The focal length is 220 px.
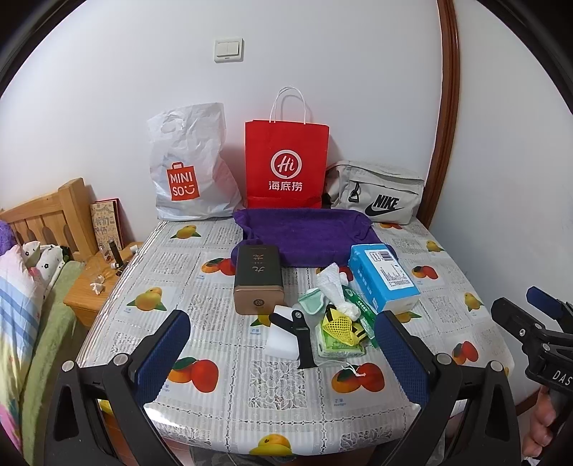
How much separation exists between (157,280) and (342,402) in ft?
1.336

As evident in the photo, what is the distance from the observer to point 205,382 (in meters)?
0.255

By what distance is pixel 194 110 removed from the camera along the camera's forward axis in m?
0.409

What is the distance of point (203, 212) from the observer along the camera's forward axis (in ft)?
1.879

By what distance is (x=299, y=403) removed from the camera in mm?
242

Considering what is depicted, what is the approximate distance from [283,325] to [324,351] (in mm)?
70

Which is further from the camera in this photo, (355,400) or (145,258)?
(145,258)

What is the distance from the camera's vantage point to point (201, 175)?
1.631ft

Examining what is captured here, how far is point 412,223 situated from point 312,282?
1.658ft

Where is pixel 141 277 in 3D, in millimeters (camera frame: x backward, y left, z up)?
(-405, 306, -61)

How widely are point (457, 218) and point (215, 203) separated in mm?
839

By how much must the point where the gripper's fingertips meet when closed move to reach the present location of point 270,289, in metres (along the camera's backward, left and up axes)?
(-0.205, 0.018, -0.027)

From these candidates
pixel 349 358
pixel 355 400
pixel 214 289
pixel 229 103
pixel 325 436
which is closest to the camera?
pixel 325 436

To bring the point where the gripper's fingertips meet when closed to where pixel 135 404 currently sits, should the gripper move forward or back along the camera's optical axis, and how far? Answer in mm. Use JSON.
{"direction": "back", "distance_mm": 88}

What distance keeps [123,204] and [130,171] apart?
14.8 cm

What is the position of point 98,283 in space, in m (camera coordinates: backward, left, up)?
(-0.566, 0.650, -0.120)

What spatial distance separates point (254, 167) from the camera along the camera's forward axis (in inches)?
22.92

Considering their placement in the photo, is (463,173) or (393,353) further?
(463,173)

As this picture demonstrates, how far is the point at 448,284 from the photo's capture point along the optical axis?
44.2 centimetres

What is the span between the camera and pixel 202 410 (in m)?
0.220

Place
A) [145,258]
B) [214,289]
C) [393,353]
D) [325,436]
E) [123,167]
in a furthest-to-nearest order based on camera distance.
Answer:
[123,167] > [145,258] > [214,289] > [325,436] > [393,353]

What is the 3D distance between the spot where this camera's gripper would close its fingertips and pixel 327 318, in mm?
201

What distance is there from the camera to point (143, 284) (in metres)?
0.389

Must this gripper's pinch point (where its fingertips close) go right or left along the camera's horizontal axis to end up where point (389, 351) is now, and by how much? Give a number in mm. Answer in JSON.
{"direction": "right", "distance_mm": 50}

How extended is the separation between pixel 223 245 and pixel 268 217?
15.7 centimetres

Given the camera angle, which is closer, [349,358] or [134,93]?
[349,358]

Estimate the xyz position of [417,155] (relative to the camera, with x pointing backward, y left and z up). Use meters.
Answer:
(-0.683, -0.521, 0.364)
